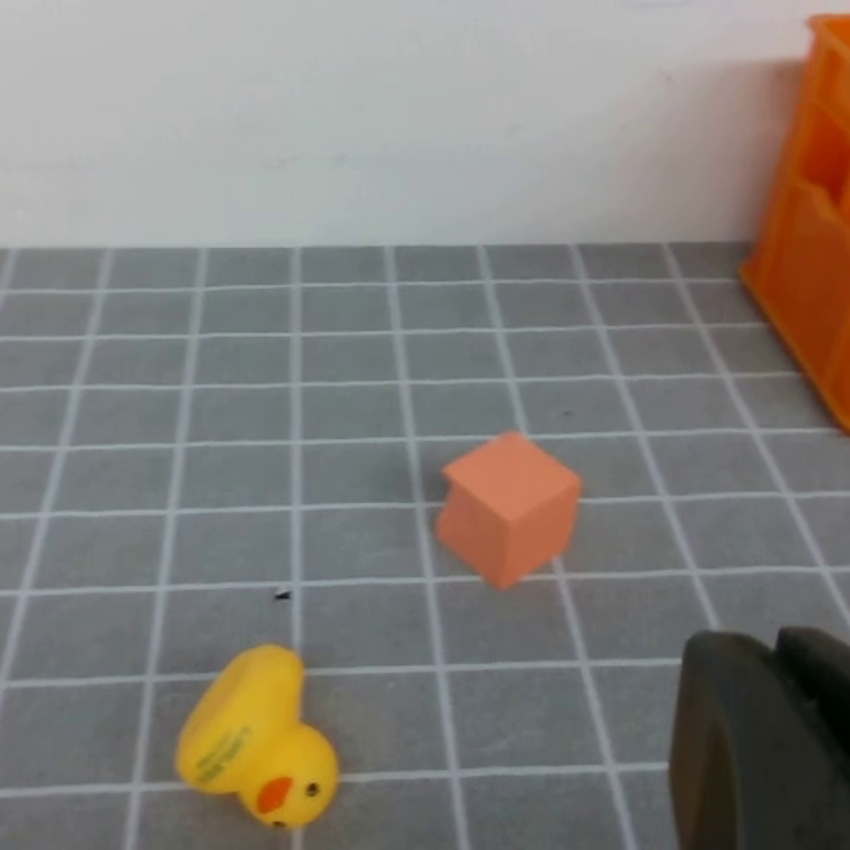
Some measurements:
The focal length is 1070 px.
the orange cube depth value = 38.6 centimeters
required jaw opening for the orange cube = 5.6 centimeters
